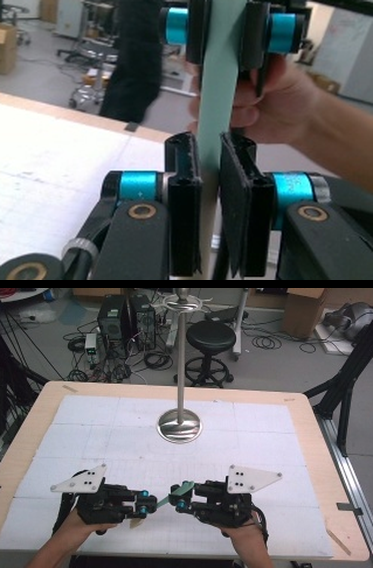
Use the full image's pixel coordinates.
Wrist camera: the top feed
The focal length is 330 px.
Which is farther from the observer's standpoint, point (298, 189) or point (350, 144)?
point (350, 144)

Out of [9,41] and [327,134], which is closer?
[327,134]

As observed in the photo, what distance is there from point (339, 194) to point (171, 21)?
0.364m

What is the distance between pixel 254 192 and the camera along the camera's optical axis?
0.251 ft

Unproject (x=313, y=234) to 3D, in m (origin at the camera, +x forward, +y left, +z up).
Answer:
(0.064, -0.025, -0.018)

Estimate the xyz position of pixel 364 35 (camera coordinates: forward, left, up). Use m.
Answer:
(5.587, -3.002, 1.771)

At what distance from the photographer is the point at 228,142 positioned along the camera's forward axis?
10.0 cm

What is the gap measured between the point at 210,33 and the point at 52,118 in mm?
484

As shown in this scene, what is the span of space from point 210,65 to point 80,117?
526 millimetres

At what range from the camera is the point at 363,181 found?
30.8 centimetres

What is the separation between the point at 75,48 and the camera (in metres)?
4.089

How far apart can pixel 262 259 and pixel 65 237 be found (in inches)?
10.11

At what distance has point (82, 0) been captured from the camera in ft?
12.619

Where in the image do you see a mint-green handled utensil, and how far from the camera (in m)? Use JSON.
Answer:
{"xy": [217, 101], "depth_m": 0.112}

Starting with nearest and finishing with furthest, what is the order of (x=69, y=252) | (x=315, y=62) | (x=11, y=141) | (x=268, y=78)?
(x=69, y=252) → (x=268, y=78) → (x=11, y=141) → (x=315, y=62)

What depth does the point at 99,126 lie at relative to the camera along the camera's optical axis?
1.883ft

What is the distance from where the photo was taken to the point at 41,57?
138.18 inches

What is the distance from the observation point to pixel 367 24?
5.550m
